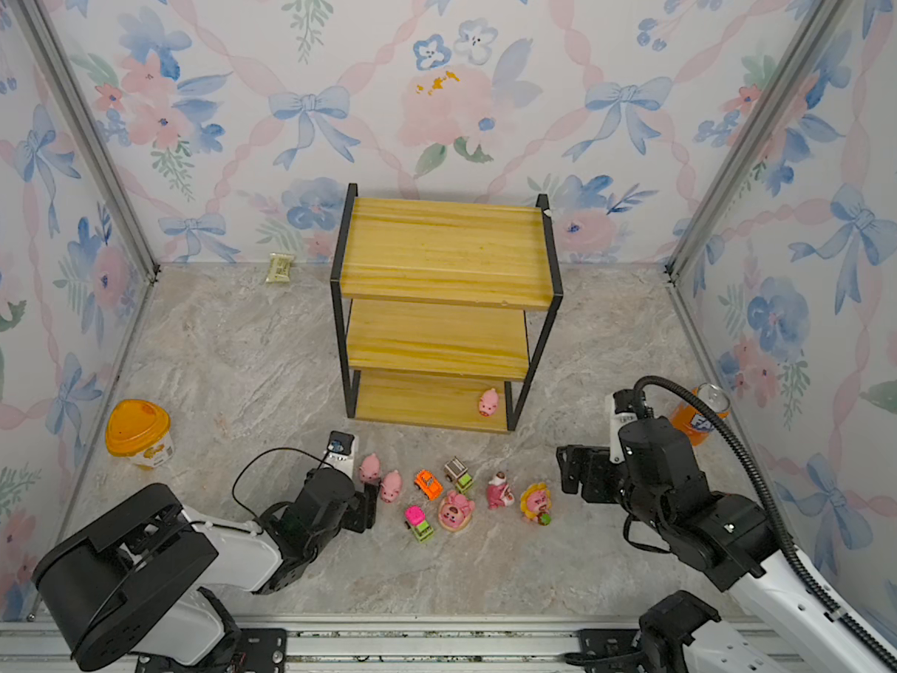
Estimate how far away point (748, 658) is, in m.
0.594
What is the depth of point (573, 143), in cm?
103.2
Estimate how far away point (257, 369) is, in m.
1.061
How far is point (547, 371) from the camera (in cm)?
105.8
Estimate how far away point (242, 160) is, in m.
1.058
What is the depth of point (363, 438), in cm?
96.8
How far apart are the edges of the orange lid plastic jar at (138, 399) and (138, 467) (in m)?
0.110
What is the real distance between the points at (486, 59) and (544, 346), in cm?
49.3
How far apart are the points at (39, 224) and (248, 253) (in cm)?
43.1
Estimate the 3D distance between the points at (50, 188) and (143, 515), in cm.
67.1
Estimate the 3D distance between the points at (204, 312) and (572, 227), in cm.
80.2
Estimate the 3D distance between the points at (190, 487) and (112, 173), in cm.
60.8
